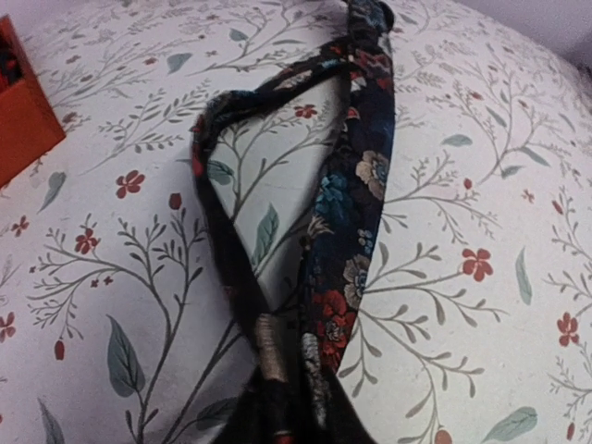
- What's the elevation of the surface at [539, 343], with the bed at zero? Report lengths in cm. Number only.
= 0.0
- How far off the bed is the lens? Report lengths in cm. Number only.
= 11.1
